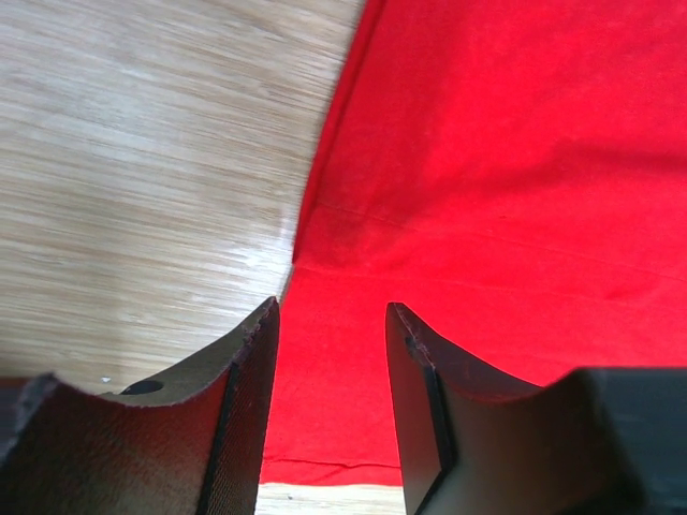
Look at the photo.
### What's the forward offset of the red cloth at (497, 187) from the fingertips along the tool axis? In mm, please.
52

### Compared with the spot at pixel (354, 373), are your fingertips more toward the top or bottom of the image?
top

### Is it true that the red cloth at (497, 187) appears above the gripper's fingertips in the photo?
yes

